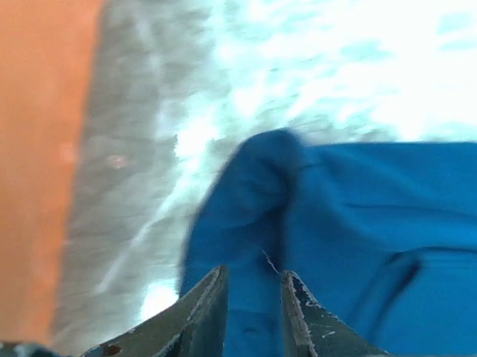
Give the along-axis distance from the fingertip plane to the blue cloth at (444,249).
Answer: 1.7 in
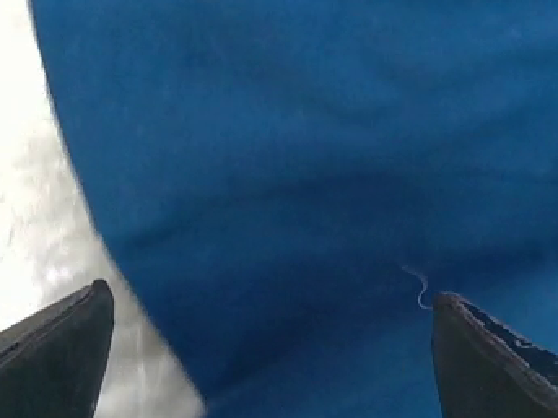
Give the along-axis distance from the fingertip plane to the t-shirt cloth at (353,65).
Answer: 2.9 in
